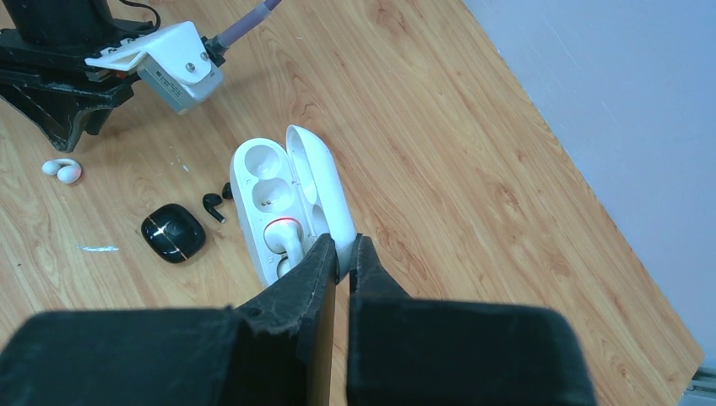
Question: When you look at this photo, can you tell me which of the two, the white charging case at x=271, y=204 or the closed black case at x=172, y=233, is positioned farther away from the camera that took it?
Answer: The closed black case lies farther out.

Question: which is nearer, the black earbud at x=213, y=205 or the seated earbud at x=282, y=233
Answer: Looks like the seated earbud.

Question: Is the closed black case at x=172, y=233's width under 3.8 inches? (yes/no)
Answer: yes

